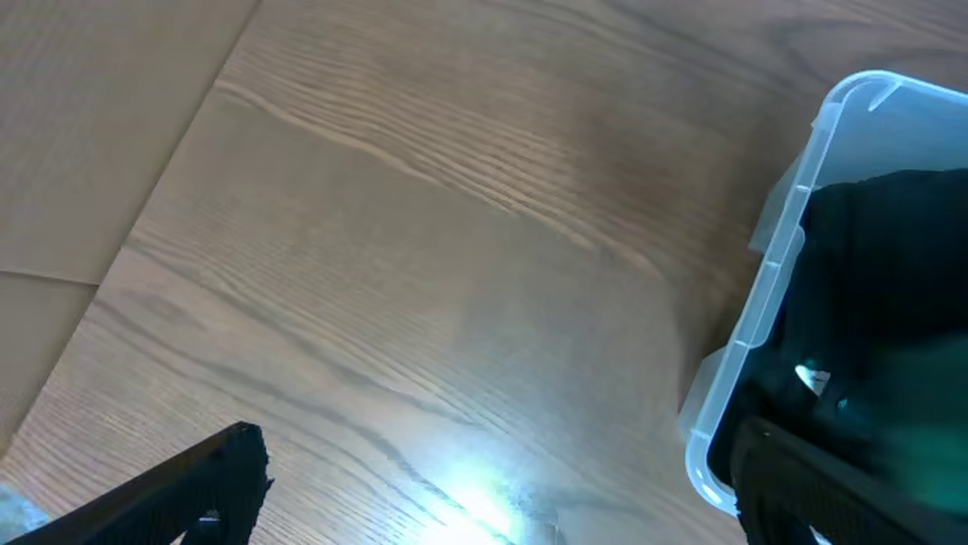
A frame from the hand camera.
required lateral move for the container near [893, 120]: right
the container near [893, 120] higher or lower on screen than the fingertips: higher
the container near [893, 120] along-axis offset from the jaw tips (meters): 0.26
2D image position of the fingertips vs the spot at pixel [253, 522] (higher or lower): higher
